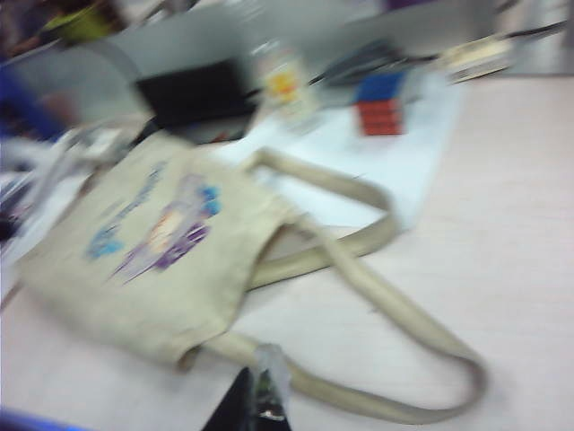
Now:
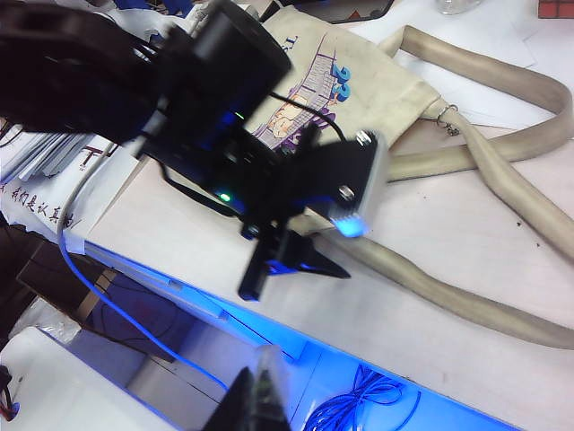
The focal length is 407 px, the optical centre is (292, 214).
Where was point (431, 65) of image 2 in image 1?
[286, 179]
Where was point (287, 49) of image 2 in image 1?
[160, 170]
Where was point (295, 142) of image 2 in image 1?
[175, 255]
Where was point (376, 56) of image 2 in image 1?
[238, 174]
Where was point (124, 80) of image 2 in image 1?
moved
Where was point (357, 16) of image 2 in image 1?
[221, 138]
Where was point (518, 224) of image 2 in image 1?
[373, 311]
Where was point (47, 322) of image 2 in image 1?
out of view
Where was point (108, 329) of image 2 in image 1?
out of view
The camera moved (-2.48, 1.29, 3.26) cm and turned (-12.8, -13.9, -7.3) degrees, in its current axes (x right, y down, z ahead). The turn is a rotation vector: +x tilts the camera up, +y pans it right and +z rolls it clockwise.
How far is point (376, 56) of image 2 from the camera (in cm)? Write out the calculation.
In image 1: (238, 174)
Lens distortion: small
With the camera's turn undone = (238, 174) rotated by (12.8, 13.9, 7.3) degrees = (349, 78)
Shift in x = 349 − 376 = -27 px
Pixels from centre = 349 − 292 = 57 px
Depth = (focal length × move right − pixels from centre × move ahead) ÷ shift = (407 × (-2.48) − 57 × 3.26) ÷ (-27) = (-1009.36 − 185.82) ÷ (-27) = -1195.18 ÷ (-27) = 44.3 cm
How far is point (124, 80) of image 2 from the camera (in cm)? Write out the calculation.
In image 1: it moved, so can't triangulate
Depth ≈ 23.8 cm
